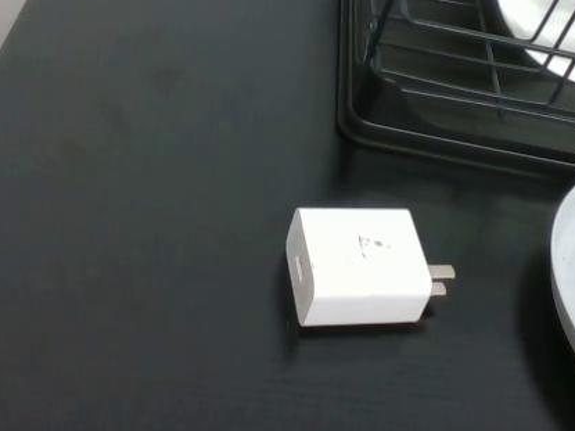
<question>For a 9.4 cm opening, is the white charger narrow enough? Answer in JSON.</question>
<answer>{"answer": true}</answer>
<question>How long would the white charger be if I held it up to a ruler (centimetres)? Answer in JSON.</question>
<answer>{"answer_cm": 7.5}</answer>
